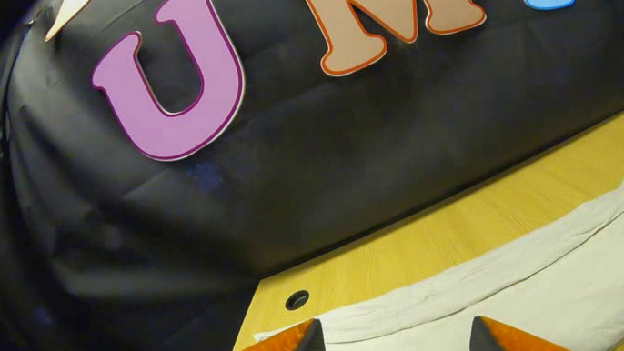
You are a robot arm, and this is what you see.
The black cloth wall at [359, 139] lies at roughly 48 centimeters from the camera.
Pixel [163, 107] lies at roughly 44 centimeters from the camera.
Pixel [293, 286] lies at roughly 53 centimeters from the camera.
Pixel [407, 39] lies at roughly 42 centimeters from the camera.
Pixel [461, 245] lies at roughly 38 centimeters from the camera.
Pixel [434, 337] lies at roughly 25 centimeters from the camera.
